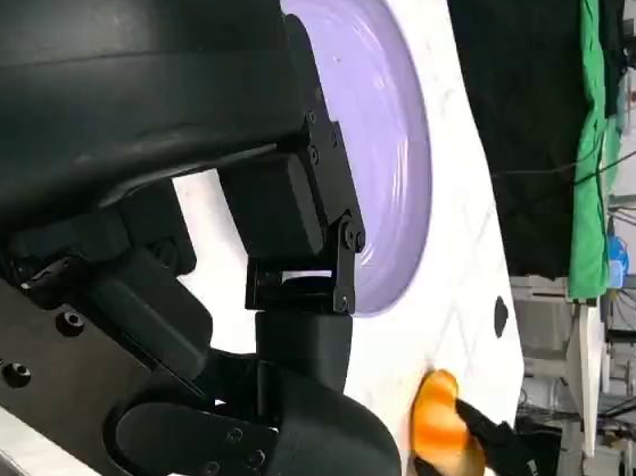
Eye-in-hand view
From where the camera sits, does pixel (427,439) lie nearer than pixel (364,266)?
No

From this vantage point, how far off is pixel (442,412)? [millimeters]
377 millimetres

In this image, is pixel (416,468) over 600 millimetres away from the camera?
No

